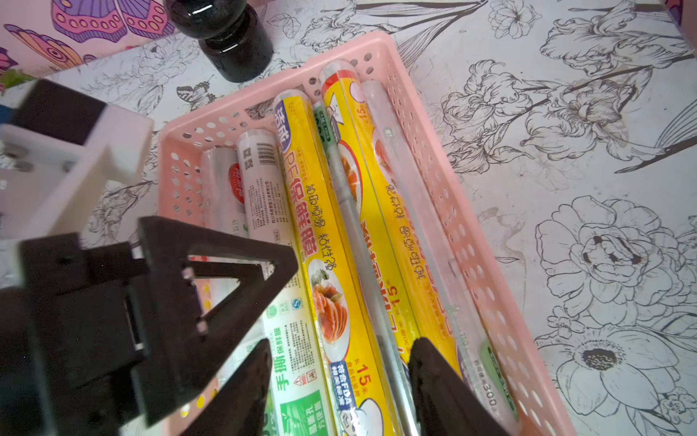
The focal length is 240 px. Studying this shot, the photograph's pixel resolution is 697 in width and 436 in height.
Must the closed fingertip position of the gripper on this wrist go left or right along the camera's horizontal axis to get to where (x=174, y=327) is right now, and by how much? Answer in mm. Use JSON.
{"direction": "left", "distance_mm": 65}

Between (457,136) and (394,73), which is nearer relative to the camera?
(394,73)

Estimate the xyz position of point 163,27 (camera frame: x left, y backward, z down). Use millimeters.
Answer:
(338, -462, -329)

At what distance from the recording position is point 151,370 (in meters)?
0.09

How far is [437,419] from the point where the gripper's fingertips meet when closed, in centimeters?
3.6

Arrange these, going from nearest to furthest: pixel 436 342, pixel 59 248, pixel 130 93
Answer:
pixel 59 248, pixel 436 342, pixel 130 93

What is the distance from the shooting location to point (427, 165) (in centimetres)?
21.4

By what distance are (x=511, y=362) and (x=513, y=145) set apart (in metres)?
0.20

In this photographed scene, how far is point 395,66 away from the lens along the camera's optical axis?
0.22 meters

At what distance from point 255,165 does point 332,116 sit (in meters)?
0.10

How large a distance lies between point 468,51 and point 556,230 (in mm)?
218

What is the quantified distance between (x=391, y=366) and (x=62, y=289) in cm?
18.4

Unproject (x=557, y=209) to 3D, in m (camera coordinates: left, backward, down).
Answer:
(-0.206, -0.233, -0.004)

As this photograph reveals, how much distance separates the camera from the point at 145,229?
3.89 inches

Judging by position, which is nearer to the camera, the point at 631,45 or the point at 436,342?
the point at 436,342

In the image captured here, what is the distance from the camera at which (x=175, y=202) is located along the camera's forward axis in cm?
24.1

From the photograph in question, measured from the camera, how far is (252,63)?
1.156ft

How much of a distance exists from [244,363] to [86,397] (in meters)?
0.05

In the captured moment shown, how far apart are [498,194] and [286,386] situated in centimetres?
25.7

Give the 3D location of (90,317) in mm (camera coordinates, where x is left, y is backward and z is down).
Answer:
(85, -82, 32)

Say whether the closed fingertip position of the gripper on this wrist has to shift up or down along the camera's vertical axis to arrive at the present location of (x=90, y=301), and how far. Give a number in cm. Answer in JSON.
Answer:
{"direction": "up", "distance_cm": 2.3}

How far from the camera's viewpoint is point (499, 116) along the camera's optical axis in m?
0.27

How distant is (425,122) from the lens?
0.20m

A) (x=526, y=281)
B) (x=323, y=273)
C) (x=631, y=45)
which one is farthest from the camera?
(x=631, y=45)

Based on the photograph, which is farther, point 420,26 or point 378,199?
point 420,26

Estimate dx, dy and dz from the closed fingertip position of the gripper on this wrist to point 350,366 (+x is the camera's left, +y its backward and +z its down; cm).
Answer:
(-0.5, -6.8, 4.4)

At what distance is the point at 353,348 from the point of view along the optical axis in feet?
0.55
